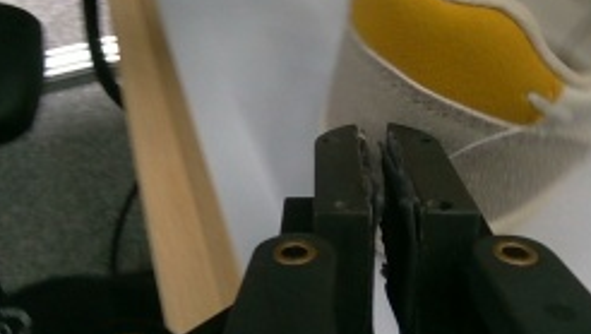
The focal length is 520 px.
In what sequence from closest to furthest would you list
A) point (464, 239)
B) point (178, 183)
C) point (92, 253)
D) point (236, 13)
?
point (464, 239) < point (178, 183) < point (236, 13) < point (92, 253)

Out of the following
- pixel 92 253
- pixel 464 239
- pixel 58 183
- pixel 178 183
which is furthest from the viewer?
pixel 58 183

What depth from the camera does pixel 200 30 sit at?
194mm

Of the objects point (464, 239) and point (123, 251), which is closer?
point (464, 239)

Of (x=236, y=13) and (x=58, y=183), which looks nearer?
(x=236, y=13)

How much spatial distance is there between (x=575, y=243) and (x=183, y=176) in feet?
0.37

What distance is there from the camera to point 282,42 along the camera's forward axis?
0.616 ft

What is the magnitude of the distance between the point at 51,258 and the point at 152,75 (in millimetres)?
794

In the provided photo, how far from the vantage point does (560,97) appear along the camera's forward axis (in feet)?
0.27

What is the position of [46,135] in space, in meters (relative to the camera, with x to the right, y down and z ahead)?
(-0.473, -0.061, 1.026)

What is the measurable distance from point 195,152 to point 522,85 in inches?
4.14

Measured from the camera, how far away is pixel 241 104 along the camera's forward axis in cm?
17.1

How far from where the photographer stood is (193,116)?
170mm

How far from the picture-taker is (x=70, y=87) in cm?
109.8

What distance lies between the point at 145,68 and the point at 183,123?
1.24 inches

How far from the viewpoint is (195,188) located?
15.5 centimetres

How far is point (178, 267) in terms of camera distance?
14.1cm

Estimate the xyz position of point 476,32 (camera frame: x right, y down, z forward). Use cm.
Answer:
(2.9, -2.1, 8.0)

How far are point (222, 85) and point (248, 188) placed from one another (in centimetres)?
4.3

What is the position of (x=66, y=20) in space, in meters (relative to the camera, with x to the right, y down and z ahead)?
(-0.526, -0.339, 1.217)

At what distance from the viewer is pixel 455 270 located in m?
0.07

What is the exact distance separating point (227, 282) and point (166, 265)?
17 mm
